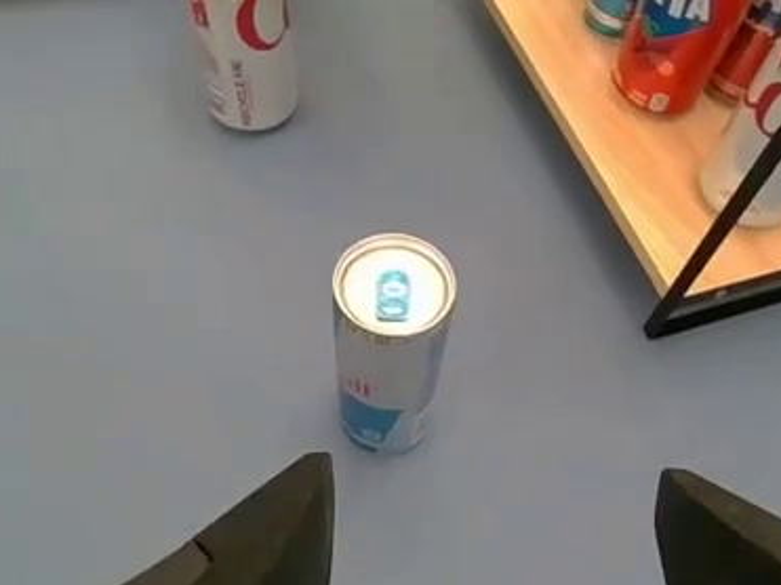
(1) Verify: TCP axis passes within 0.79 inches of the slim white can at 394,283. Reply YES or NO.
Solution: NO
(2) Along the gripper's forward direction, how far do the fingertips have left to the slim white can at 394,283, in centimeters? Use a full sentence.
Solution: In the pointing direction, the distance still to close between the jaws and the slim white can at 394,283 is 19.1 centimeters.
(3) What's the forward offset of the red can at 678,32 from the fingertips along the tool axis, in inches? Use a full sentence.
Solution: The along-axis distance from the fingertips to the red can at 678,32 works out to 15.0 inches.
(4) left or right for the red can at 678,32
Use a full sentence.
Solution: Compared with the jaws, the red can at 678,32 is off to the right.
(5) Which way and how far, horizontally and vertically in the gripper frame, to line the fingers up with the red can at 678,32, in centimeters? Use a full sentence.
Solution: It's 13.8 centimeters right and 11.2 centimeters up in the gripper's frame.
